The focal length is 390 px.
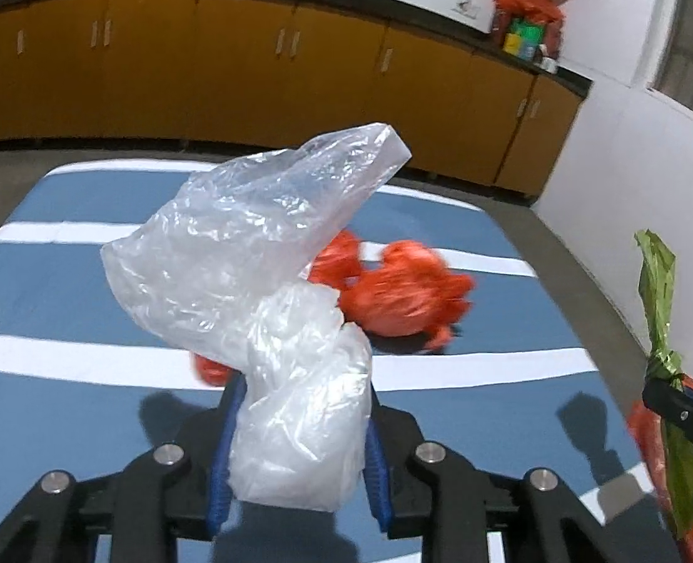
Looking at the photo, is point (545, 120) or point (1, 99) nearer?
point (1, 99)

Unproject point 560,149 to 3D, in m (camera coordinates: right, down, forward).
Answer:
(1.221, -0.735, 1.833)

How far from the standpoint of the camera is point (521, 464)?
0.689ft

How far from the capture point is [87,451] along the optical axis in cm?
14.6

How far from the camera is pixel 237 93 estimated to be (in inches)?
54.38

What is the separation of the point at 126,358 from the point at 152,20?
1500 mm

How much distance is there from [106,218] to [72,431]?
0.203 m

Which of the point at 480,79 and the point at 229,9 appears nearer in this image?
the point at 229,9

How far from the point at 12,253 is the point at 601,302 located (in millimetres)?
1957

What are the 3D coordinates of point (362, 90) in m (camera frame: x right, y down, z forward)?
(0.085, -0.805, 1.484)

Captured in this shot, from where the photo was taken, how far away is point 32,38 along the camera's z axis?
0.927 metres

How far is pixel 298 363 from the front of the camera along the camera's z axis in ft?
0.325

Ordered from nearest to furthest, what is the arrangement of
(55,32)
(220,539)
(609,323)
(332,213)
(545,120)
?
1. (332,213)
2. (220,539)
3. (55,32)
4. (609,323)
5. (545,120)

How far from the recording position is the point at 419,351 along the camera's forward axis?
0.265 meters

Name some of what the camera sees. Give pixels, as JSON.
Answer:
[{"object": "green bag", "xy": [655, 306]}, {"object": "clear plastic bag", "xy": [252, 280]}]

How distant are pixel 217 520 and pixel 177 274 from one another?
2.57 inches

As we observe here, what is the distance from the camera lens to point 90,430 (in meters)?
0.155

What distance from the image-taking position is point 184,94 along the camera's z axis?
132.4cm
